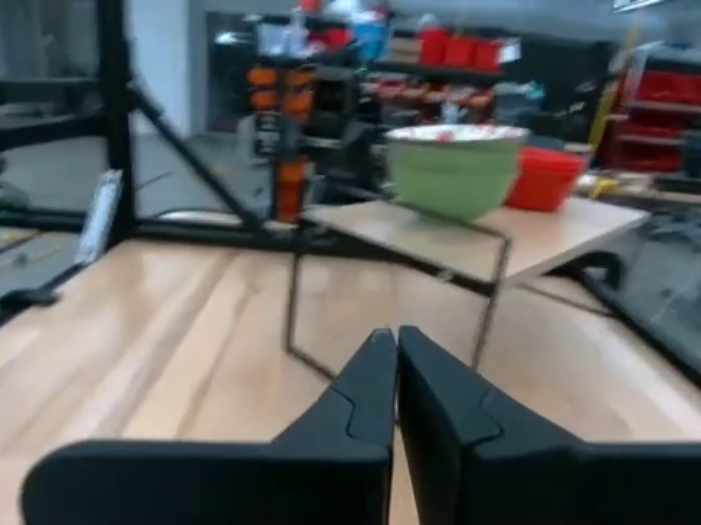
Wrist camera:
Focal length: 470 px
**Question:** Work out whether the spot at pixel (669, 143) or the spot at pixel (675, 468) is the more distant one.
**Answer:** The spot at pixel (669, 143), it's more distant.

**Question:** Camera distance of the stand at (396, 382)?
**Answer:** 8.0 centimeters from the camera.

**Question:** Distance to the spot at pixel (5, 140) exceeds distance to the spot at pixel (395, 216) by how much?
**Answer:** 15.6 centimeters farther.

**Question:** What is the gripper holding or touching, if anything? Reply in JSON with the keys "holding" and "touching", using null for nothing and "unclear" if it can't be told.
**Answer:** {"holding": null, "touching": "unclear"}

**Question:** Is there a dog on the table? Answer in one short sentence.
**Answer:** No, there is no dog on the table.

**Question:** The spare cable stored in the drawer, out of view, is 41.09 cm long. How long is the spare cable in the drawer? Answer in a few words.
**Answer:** 41.09 cm

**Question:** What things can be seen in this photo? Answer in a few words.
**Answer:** Gripper fingers, wooden tabletop, wire frame, green bowl, red container, black rails, cluttered shelves

